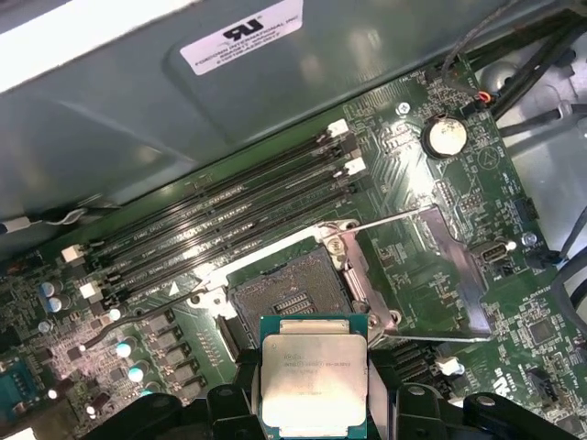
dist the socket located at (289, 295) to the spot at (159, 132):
11.2 centimetres
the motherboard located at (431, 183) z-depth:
20.0 centimetres
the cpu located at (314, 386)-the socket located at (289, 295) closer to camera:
the cpu
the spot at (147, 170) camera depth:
16.6 centimetres
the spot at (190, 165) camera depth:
19.0 centimetres
